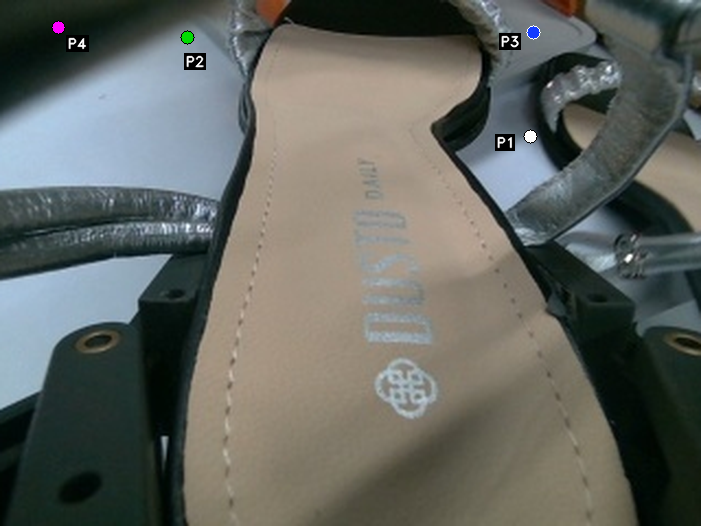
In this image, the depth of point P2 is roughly 285 mm.
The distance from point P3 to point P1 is 102 mm.
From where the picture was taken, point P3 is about 328 mm away.
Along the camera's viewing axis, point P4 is 273 mm out.
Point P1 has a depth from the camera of 276 mm.
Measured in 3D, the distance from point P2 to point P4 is 74 mm.
